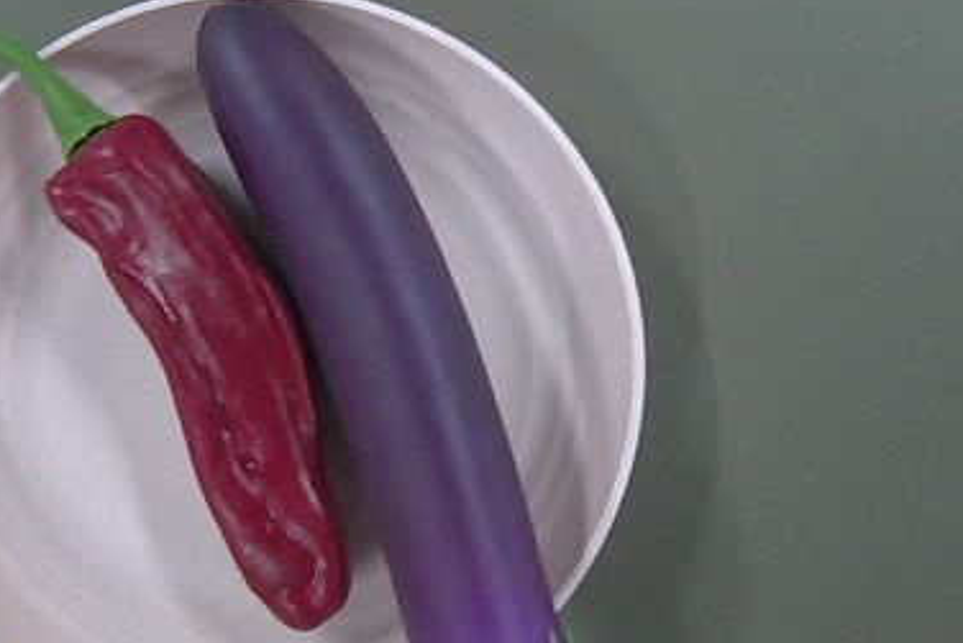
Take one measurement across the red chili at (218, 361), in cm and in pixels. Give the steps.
Actual span ≈ 15.6 cm
Edge pixels: (24, 48), (348, 571)
Apparent span = √((348 - 24)² + (571 - 48)²) = 615 px
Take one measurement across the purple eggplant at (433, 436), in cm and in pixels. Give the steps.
Actual span ≈ 3.6 cm
Edge pixels: (355, 463), (498, 415)
Apparent span = √((498 - 355)² + (463 - 415)²) = 151 px
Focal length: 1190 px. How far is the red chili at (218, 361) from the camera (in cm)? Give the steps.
Depth = focal length · actual span / apparent span = 1190 · 15.6 / 615 = 30.2 cm
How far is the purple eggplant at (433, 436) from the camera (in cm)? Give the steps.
Depth = focal length · actual span / apparent span = 1190 · 3.6 / 151 = 28.4 cm
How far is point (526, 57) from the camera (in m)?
0.343
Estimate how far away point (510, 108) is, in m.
0.315
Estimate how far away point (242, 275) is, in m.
0.295
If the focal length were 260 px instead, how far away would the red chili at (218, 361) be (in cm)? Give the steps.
Depth = focal length · actual span / apparent span = 260 · 15.6 / 615 = 6.6 cm
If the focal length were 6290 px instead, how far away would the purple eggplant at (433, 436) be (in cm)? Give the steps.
Depth = focal length · actual span / apparent span = 6290 · 3.6 / 151 = 150.0 cm
